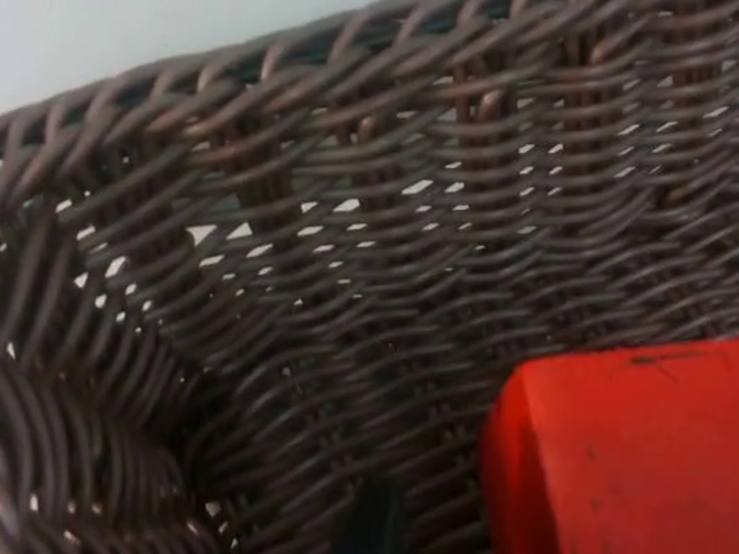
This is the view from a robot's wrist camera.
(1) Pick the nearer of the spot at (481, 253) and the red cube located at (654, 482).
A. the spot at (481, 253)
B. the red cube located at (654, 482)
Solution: B
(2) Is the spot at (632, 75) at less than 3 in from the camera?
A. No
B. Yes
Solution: A
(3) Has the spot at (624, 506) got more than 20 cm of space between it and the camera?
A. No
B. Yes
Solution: A
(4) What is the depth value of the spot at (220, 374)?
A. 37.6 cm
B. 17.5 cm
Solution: B
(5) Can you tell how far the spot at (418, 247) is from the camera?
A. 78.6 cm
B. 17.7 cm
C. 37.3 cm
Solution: B
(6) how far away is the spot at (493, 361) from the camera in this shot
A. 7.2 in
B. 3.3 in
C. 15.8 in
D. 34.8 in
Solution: A
